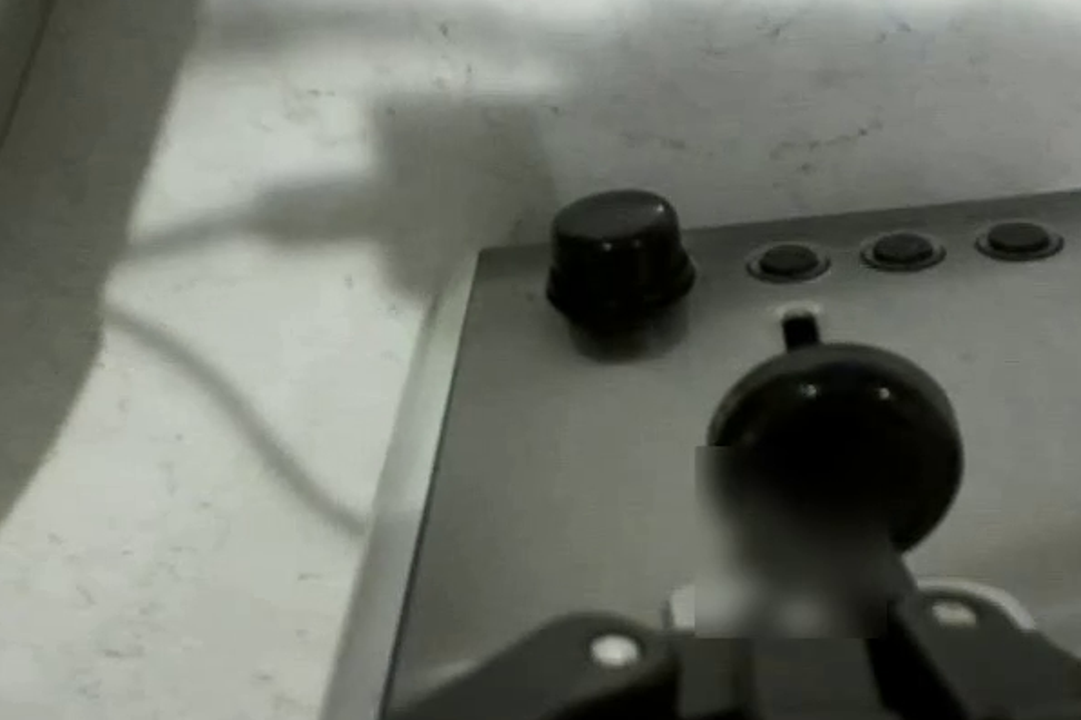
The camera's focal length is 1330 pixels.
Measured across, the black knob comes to 27 mm.
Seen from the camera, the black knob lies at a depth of 250 mm.
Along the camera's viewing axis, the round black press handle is 167 mm out.
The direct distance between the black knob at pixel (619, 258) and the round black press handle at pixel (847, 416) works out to 92 mm.
